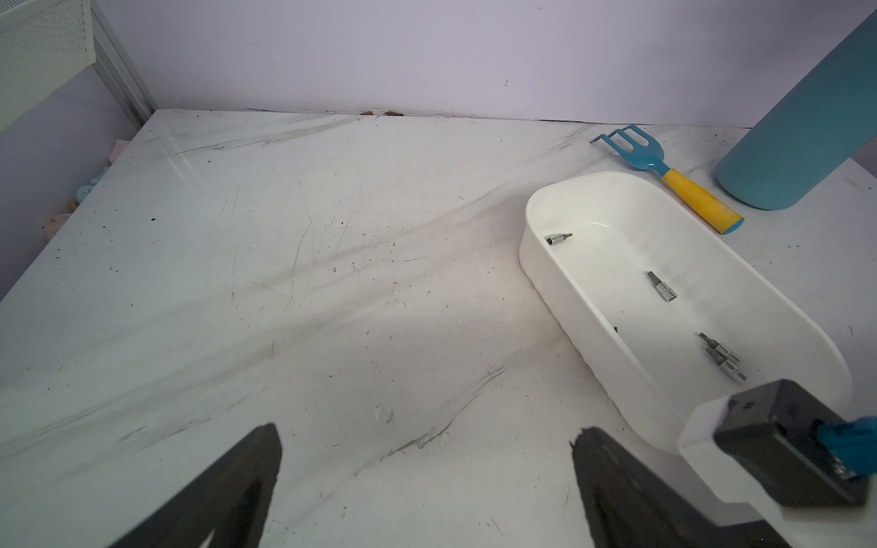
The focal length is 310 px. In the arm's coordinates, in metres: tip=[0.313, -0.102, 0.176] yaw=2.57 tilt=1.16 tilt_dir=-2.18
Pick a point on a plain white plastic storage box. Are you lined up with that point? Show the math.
Plain white plastic storage box: at (635, 231)
Spot straight below the gripper: (415, 499)
Offset right in the picture ~ 0.243 m
Offset up in the picture ~ 0.232 m
Picture right, in the arm's axes = (cos(yaw), sin(yaw)) = (cos(2.57), sin(2.57)) = (-0.841, 0.541)
Picture up, in the arm's axes = (-sin(yaw), cos(yaw)) = (-0.541, -0.841)
Move = offset right * picture right + offset up * picture up = 0.243 * (-0.841, 0.541) + 0.232 * (-0.541, -0.841) = (-0.330, -0.064) m
Target = tip + move = (0.313, -0.102) + (-0.330, -0.064) = (-0.017, -0.166) m
Length of the move = sqrt((-0.330)**2 + (-0.064)**2) = 0.336 m
Lined up (within 0.02 m)? 0.336 >= 0.02, so no
